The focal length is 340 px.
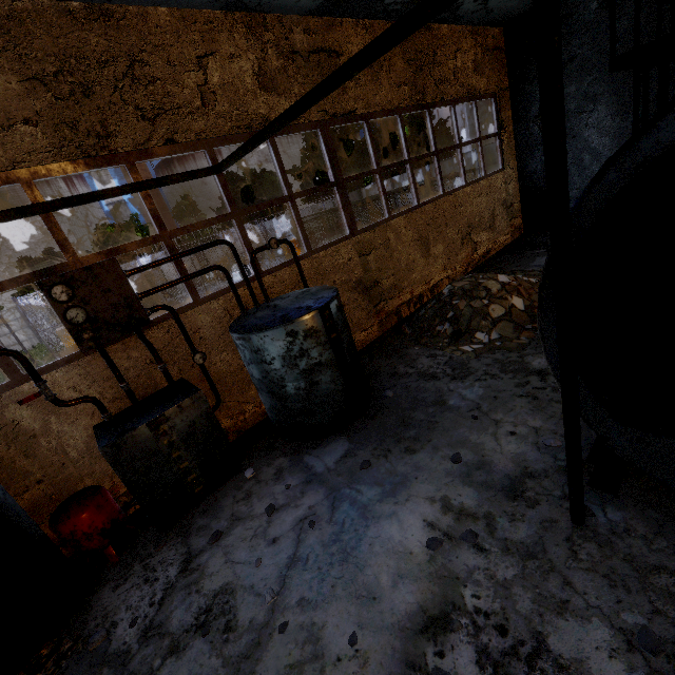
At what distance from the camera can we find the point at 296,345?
5.11 meters

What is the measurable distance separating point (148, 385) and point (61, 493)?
1.85 m

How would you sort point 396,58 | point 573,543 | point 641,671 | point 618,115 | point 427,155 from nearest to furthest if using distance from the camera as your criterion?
1. point 641,671
2. point 573,543
3. point 396,58
4. point 427,155
5. point 618,115

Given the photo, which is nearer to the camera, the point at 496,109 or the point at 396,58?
the point at 396,58

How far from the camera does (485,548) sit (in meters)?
3.38

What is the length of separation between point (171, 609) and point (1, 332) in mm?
35308

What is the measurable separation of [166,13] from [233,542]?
25.5ft

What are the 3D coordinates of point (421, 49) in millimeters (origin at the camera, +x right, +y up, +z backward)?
(2207, 7592, -8883)

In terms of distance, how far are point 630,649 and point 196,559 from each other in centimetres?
440

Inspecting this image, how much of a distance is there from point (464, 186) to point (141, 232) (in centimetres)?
3545

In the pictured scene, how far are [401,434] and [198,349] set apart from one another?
375 centimetres

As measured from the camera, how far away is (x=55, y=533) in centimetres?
432

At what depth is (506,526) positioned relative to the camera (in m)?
3.51

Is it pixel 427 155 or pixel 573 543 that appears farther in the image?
pixel 427 155

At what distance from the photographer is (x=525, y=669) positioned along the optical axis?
8.32 ft

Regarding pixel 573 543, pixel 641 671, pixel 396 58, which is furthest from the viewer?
pixel 396 58

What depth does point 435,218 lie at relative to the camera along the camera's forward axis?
9961mm

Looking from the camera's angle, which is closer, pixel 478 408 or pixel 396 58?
pixel 478 408

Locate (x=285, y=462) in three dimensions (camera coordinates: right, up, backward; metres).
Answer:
(-0.85, -2.04, -5.50)

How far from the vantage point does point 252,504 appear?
4.89 m

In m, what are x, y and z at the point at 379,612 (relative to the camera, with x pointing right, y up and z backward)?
(0.39, -2.58, -3.17)

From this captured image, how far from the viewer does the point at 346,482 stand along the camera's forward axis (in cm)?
472

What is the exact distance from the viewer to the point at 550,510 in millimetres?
3520
